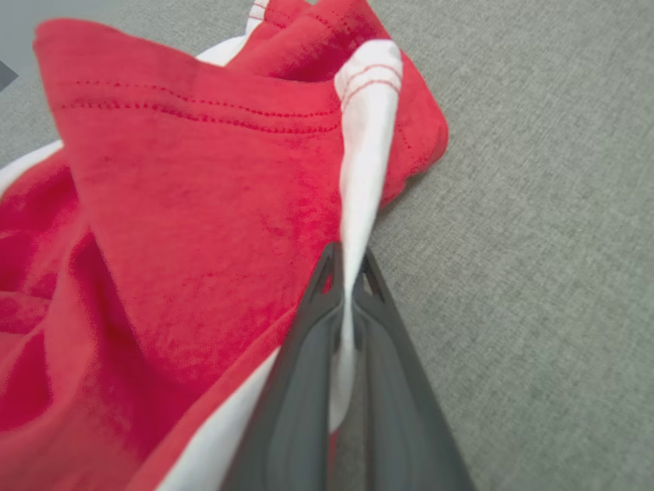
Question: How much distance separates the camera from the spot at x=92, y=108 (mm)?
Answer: 80 mm

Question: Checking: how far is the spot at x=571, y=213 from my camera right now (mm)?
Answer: 112 mm

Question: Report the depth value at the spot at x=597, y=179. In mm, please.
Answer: 115 mm

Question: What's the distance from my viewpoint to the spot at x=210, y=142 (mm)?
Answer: 94 mm

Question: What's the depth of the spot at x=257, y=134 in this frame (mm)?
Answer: 102 mm

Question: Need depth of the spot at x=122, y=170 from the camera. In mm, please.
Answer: 82 mm

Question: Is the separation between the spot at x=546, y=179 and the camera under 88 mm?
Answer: no

